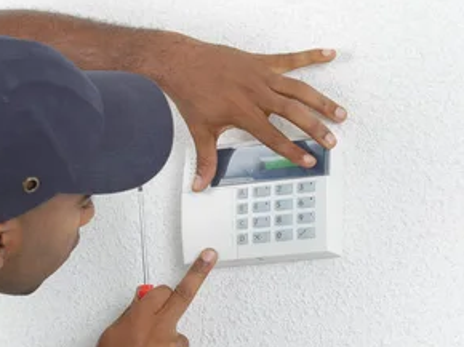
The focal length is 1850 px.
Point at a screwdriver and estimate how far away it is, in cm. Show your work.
Pixel: (143, 243)
Opposite edges: (140, 186), (144, 296)
Span in the image = √((144 - 140)² + (296 - 186)²) = 110 px
Physical span ≈ 10.8 cm
Depth = focal length · physical span / span in the image = 1850 · 10.8 / 110 = 181.6 cm
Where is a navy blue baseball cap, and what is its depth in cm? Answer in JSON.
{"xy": [10, 133], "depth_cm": 153.3}
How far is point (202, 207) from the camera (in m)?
1.800
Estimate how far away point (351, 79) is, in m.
1.744
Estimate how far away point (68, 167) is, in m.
1.570
